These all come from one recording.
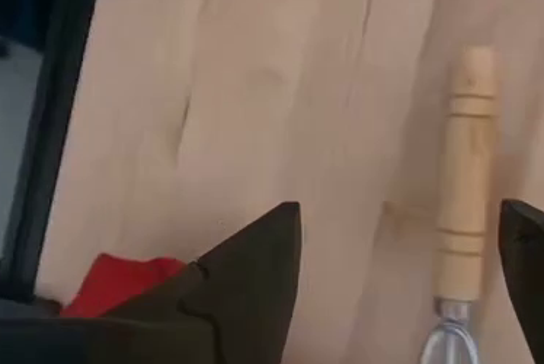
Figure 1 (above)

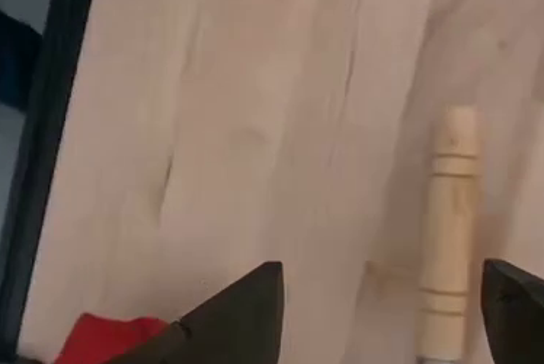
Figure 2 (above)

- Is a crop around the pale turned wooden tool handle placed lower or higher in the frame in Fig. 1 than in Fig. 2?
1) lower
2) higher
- 2
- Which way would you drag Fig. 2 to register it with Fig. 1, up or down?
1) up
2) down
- 1
